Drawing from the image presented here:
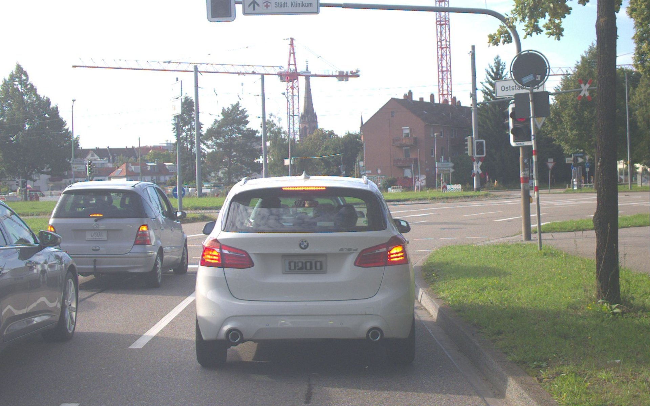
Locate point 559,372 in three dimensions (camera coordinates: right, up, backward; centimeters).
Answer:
(166, -121, -813)

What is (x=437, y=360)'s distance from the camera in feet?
32.9

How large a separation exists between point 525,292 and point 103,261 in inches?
241

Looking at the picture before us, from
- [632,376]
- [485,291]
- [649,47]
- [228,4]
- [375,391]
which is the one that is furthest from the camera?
[649,47]

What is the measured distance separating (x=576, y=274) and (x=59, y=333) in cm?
752

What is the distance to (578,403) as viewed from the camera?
703cm

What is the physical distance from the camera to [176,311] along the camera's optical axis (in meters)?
13.9

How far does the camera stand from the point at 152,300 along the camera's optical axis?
597 inches

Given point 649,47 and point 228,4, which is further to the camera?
point 649,47

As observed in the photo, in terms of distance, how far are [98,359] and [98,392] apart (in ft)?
5.16

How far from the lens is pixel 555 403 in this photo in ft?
23.9

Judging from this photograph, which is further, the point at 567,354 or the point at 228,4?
the point at 228,4

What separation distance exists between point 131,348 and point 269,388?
252 centimetres

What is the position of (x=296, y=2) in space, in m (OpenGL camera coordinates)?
(-0.59, 4.45, -26.46)

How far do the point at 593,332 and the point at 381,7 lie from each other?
17557 mm

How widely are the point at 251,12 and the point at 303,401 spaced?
61.5 ft

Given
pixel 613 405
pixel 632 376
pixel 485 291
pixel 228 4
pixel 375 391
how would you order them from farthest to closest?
pixel 228 4
pixel 485 291
pixel 375 391
pixel 632 376
pixel 613 405

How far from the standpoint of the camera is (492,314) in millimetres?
11426

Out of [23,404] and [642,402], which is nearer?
[642,402]

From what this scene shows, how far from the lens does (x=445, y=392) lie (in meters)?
8.46

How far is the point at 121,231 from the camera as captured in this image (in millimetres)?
16342

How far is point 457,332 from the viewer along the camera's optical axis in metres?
11.3

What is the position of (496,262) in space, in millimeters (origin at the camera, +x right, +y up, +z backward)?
(2683, -971, -17970)
